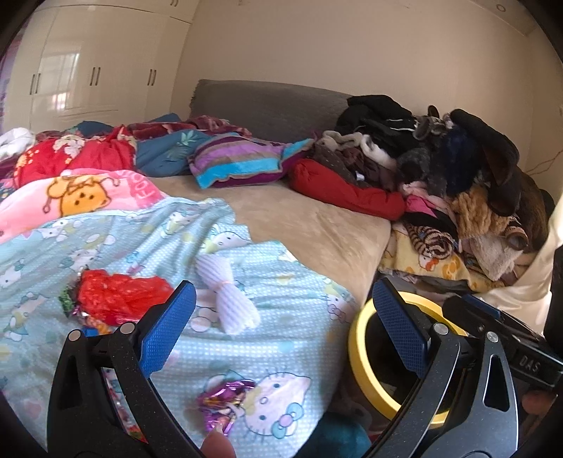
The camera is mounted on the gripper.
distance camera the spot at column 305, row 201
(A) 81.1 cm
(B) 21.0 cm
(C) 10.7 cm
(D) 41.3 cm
(A) 81.1 cm
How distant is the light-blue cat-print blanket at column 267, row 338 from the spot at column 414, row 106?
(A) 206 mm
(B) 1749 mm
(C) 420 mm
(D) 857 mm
(B) 1749 mm
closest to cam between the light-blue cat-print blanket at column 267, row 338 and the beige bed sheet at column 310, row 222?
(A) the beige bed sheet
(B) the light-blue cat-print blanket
(B) the light-blue cat-print blanket
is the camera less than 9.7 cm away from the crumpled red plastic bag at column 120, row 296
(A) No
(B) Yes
(A) No
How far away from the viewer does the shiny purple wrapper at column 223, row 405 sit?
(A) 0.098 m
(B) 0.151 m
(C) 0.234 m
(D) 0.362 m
(B) 0.151 m
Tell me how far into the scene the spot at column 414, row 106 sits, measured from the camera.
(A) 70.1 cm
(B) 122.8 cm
(B) 122.8 cm
